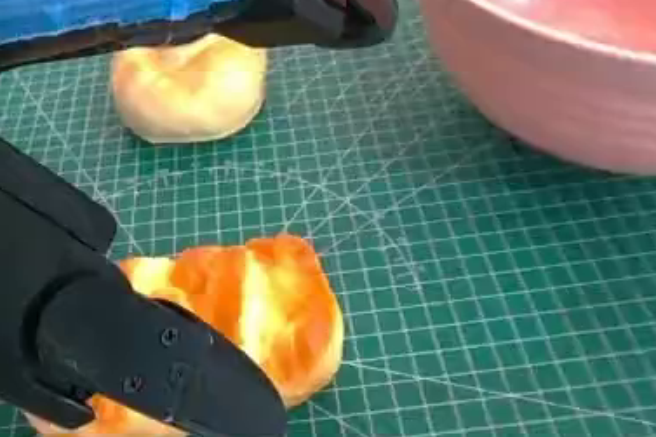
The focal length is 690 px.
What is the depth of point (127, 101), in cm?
32.6
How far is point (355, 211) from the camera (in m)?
0.293
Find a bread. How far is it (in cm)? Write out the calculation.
Position in the image: (197, 91)
Edges: (112, 88), (263, 88)
Size in the image = 263 - 112 = 151 px
True size ~ 7.3 cm
Depth = focal length * true size / size in the image = 690 * 7.3 / 151 = 33.4 cm
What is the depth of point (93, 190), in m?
0.320
